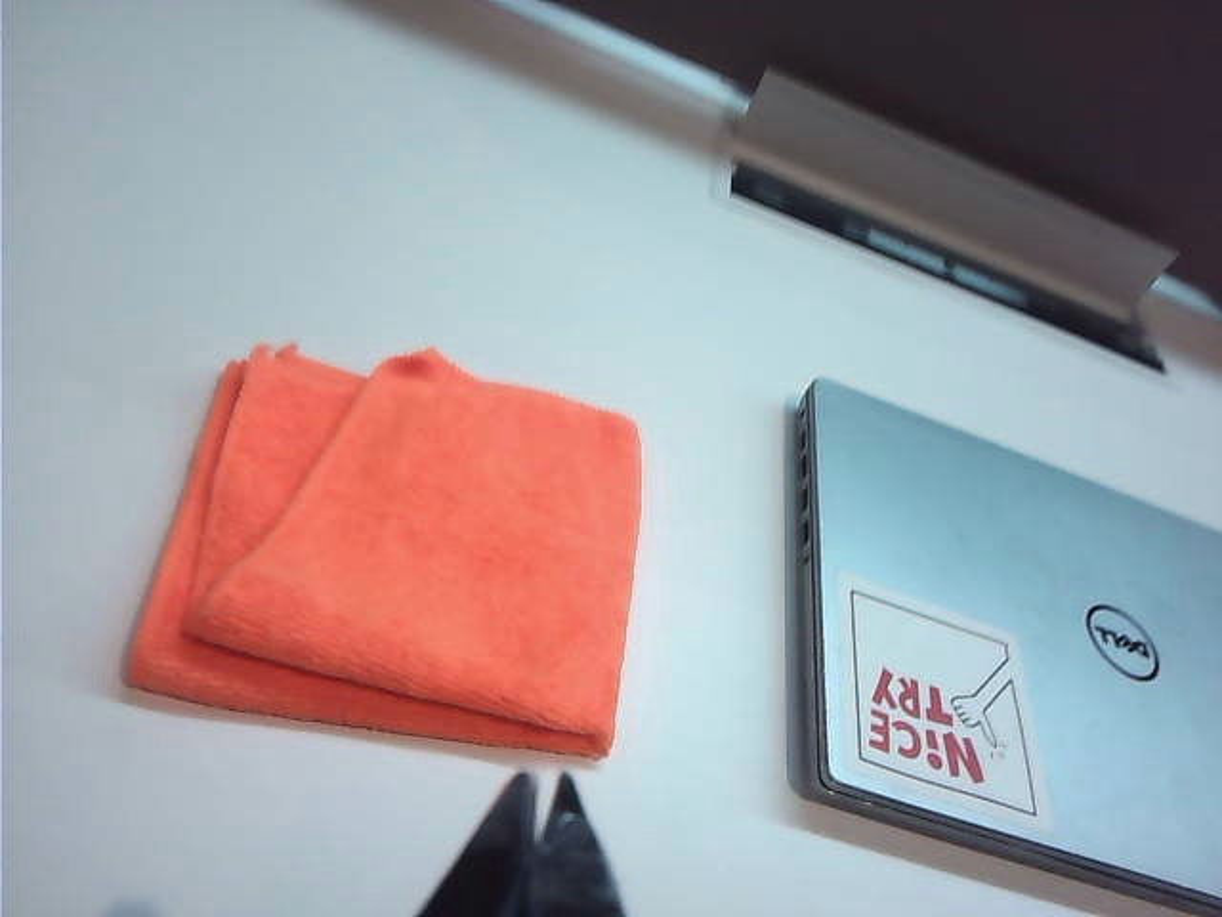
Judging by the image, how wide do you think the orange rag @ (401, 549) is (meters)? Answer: 0.164 m
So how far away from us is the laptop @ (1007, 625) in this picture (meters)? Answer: 0.393 m
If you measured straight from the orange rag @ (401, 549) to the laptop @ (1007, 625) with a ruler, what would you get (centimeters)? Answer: 26.8 cm
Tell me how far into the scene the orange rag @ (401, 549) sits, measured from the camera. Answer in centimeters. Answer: 31.3 cm
